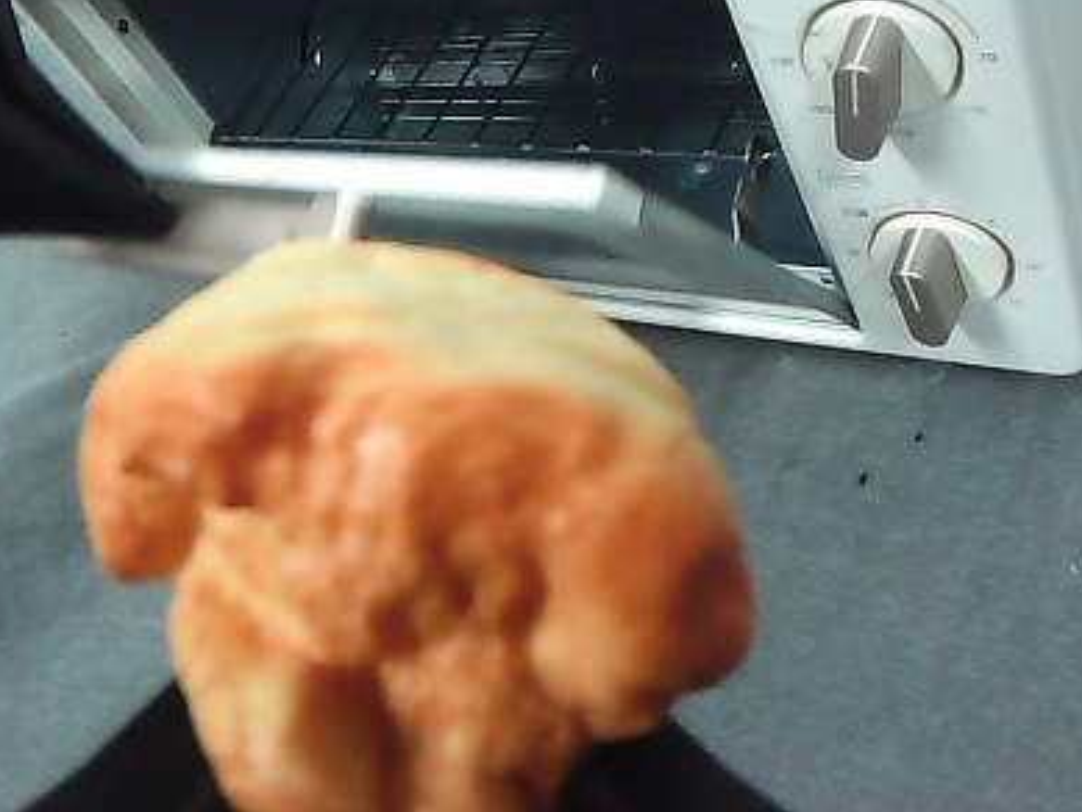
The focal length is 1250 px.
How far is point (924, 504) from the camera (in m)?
0.389
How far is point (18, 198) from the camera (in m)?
0.390
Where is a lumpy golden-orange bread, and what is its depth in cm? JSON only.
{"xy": [413, 549], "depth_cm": 7.9}
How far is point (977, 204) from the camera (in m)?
0.322
